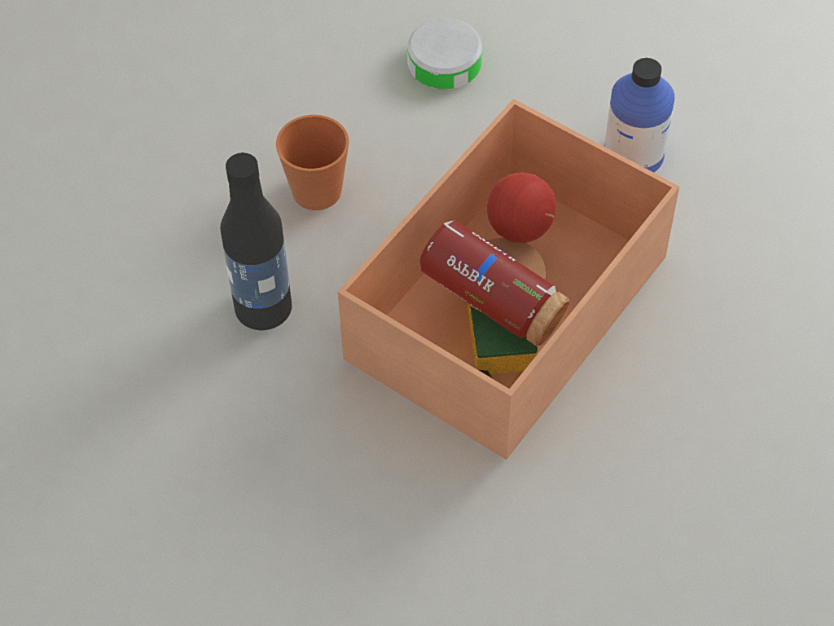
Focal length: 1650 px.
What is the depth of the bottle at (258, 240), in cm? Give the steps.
Actual size: about 5.8 cm
Edges: (223, 245), (282, 237)
Size in pixels = sqrt((282 - 223)^2 + (245 - 237)^2) = 60 px
Depth = focal length * actual size / size in pixels = 1650 * 5.8 / 60 = 159.5 cm
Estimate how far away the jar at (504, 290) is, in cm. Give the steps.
Actual size: about 14.9 cm
Edges: (429, 240), (557, 325)
Size in pixels = sqrt((557 - 429)^2 + (325 - 240)^2) = 154 px
Depth = focal length * actual size / size in pixels = 1650 * 14.9 / 154 = 159.6 cm
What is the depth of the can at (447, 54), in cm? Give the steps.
Actual size: about 8.4 cm
Edges: (407, 54), (481, 54)
Size in pixels = 481 - 407 = 74 px
Depth = focal length * actual size / size in pixels = 1650 * 8.4 / 74 = 187.3 cm
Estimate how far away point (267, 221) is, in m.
1.572
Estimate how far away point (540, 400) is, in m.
1.604
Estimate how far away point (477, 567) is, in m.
1.543
